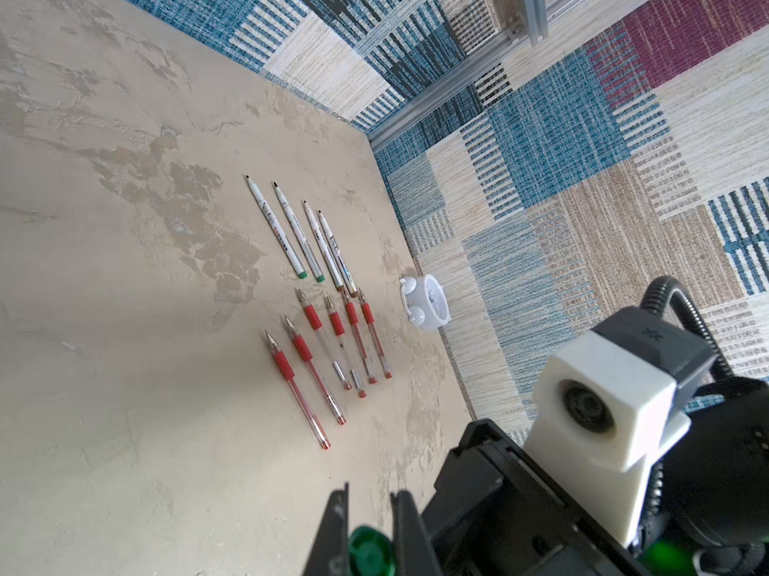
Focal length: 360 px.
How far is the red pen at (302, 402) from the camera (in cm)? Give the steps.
Physical span ~ 13.9 cm
Opposite edges: (265, 331), (327, 449)
Span in pixels = sqrt((327 - 265)**2 + (449 - 331)**2) = 133 px
Distance from the camera = focal length * physical span / span in pixels = 360 * 13.9 / 133 = 37.6 cm
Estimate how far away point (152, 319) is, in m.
0.290
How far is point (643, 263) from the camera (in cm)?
64.9
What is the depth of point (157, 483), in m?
0.255
